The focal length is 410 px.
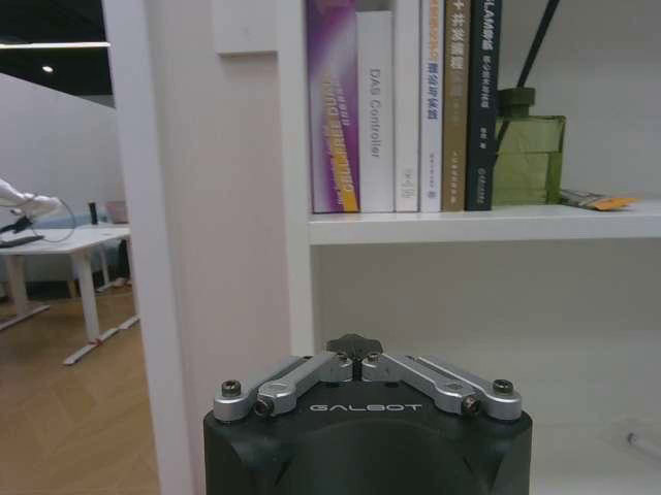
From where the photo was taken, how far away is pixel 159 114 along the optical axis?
1.757 ft

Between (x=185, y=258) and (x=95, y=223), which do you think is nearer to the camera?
(x=185, y=258)

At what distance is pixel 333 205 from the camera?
14.61 inches

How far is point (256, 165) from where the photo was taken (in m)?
0.547

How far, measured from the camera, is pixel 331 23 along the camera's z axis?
1.109ft

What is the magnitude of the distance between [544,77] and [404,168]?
0.305m

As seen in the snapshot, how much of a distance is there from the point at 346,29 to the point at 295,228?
0.576 feet

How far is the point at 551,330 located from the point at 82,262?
9.105 ft

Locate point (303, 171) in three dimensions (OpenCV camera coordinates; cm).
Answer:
(-2.2, -6.2, 30.6)

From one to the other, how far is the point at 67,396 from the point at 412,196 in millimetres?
2440

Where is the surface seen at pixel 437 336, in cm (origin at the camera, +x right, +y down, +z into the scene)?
(15.3, 12.0, 58.9)

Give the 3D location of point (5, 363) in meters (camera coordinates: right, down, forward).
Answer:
(-2.034, 0.681, 2.514)

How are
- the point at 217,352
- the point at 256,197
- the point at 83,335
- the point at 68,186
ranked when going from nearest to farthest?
the point at 256,197 < the point at 217,352 < the point at 83,335 < the point at 68,186

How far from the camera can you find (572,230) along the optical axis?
315 millimetres

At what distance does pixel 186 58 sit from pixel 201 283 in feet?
0.990

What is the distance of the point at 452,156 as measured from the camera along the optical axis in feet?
1.162

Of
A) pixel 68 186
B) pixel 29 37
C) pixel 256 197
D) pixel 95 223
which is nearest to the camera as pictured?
pixel 256 197

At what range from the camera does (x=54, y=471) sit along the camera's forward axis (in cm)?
160.8

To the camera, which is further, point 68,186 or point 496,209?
point 68,186

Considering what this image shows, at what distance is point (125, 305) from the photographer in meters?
3.512

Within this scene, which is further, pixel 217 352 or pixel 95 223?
pixel 95 223

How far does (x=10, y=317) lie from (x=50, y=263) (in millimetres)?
604

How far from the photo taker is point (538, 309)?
1.905ft
